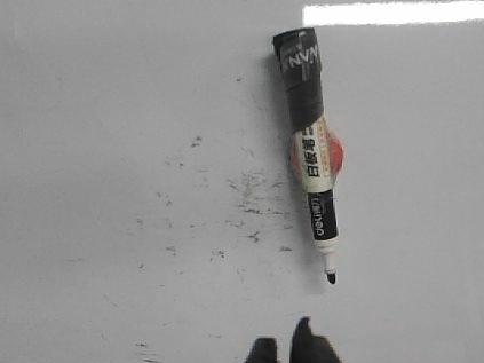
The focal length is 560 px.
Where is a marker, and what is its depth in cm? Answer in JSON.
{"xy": [296, 46], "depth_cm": 26.7}
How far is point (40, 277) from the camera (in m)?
0.34
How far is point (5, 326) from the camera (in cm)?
34.6
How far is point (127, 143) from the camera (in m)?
0.31
